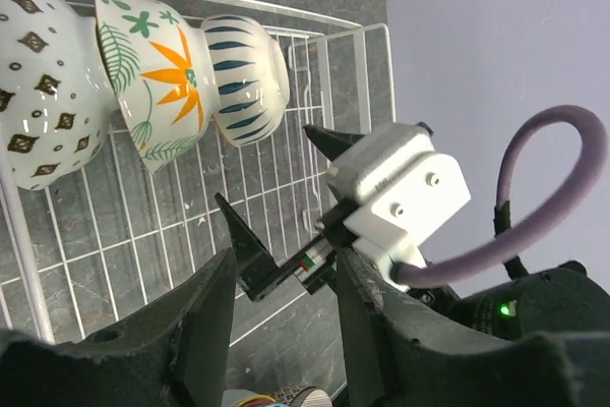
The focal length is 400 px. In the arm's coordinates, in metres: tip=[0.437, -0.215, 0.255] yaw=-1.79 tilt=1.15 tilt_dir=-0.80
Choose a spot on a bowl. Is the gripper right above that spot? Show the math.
Bowl: at (247, 57)
Spot straight below the gripper: (41, 227)
Gap right in the image ≈ 0.101 m
Gap up in the image ≈ 0.128 m
Image right, in the arm's axes = (cos(yaw), sin(yaw)) = (cos(-1.79), sin(-1.79)) = (-0.217, -0.976)
Image up, in the arm's axes = (-sin(yaw), cos(yaw)) = (0.976, -0.217)
Move = gap right · image right + gap up · image up = 0.101 · (-0.217, -0.976) + 0.128 · (0.976, -0.217) = (0.103, -0.126) m
New position = tip + move = (0.437, -0.215) + (0.103, -0.126) = (0.540, -0.341) m
Length of the move = √(0.103² + (-0.126)²) = 0.163 m
Lined up (within 0.02 m)? 0.163 ≥ 0.02, so no
